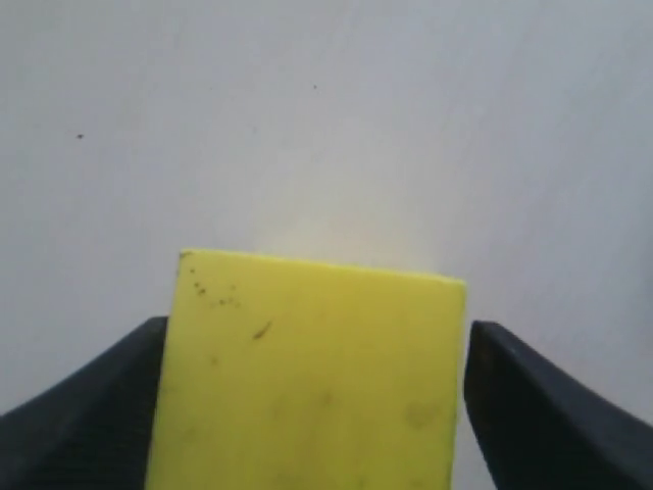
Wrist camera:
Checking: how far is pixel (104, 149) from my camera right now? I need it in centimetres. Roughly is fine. Looks like 18 cm.
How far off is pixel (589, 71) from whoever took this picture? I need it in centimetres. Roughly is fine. About 16 cm.
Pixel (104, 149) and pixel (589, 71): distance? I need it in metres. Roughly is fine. Around 0.16 m.
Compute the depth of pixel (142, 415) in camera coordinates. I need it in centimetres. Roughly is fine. The camera is 10 cm from pixel (142, 415).
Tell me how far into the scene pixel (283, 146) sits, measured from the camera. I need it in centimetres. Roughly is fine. Close to 17 cm.
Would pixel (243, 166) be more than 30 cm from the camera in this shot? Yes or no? No
